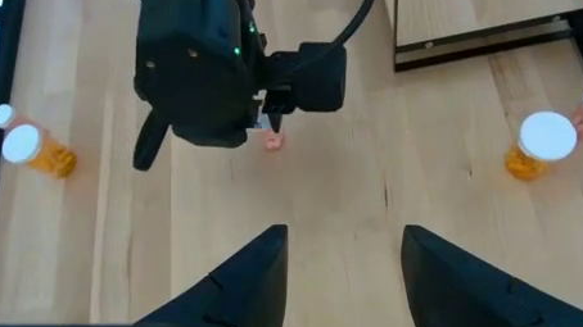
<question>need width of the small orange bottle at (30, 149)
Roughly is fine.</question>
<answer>I'd put it at 4 centimeters.</answer>
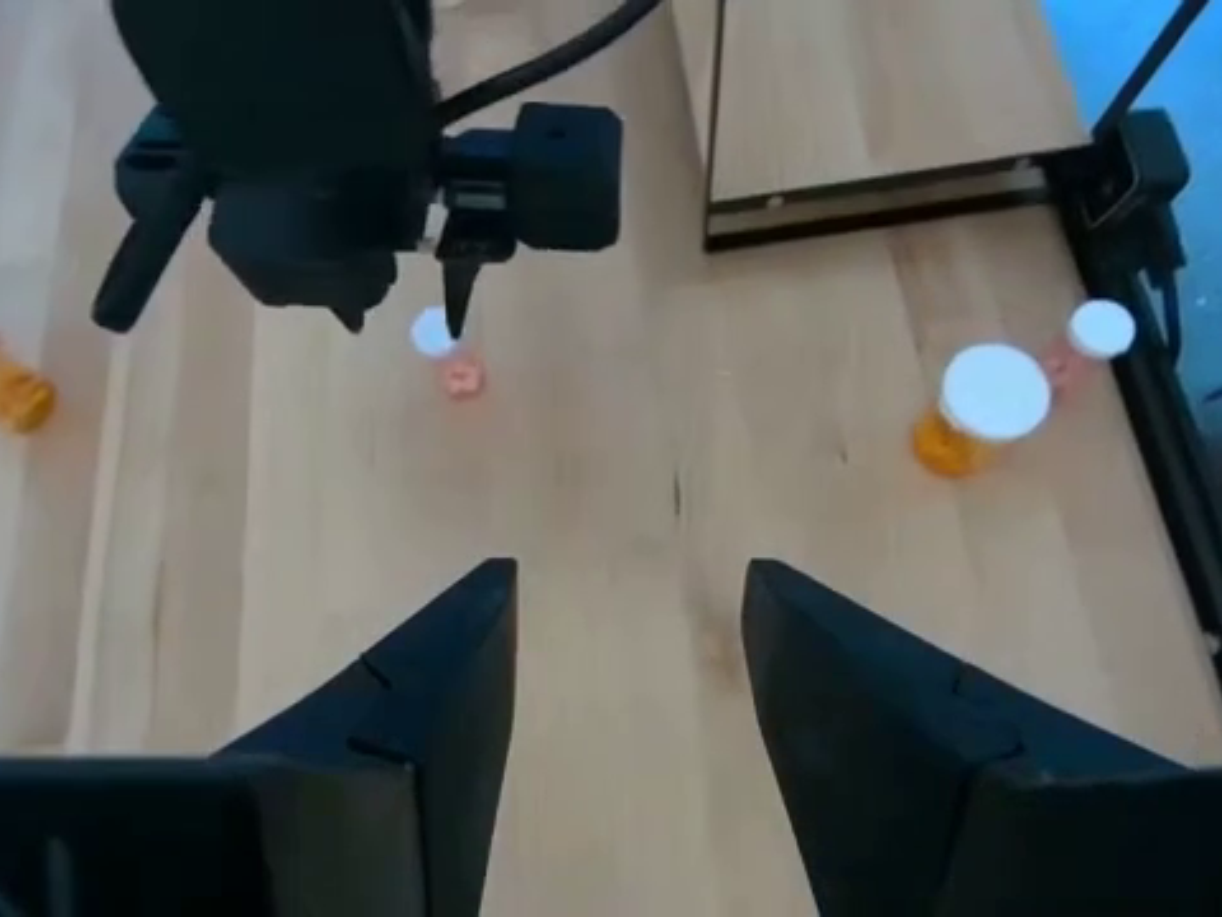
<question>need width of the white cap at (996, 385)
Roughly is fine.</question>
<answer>I'd put it at 5 centimeters.</answer>
